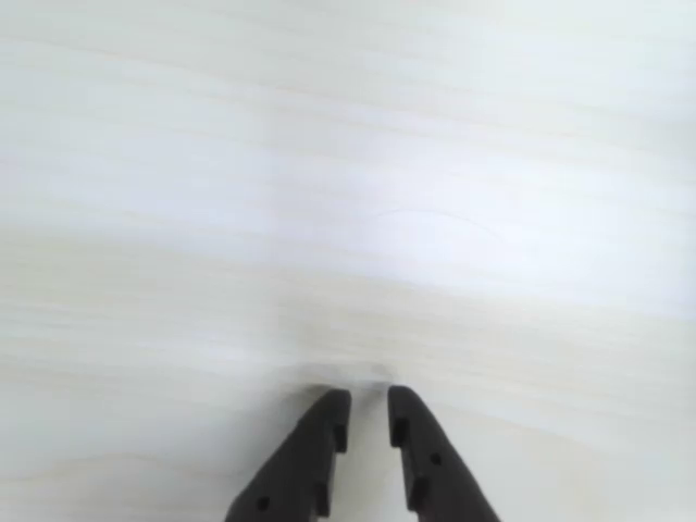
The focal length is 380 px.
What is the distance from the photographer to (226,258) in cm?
12.5

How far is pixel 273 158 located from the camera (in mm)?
126

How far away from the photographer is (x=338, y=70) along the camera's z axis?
126 millimetres

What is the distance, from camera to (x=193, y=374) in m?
0.124

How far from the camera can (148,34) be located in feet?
0.407

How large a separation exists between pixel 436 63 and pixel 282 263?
85 mm

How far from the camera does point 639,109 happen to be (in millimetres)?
130

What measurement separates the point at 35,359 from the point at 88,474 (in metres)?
0.041

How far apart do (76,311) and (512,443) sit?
0.496 feet

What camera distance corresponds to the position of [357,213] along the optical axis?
127 millimetres

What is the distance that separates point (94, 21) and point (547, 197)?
0.162 meters

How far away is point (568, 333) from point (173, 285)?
0.134 metres

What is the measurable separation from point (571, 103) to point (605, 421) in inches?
4.33

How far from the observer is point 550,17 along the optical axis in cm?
12.8

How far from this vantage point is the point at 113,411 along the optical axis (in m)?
0.122

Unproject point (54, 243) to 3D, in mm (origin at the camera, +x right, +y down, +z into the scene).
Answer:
(-85, -14, 123)

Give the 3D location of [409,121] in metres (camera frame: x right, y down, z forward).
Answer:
(0.031, -0.055, 0.127)

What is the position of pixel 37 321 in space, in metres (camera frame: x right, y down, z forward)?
(-0.090, 0.011, 0.122)
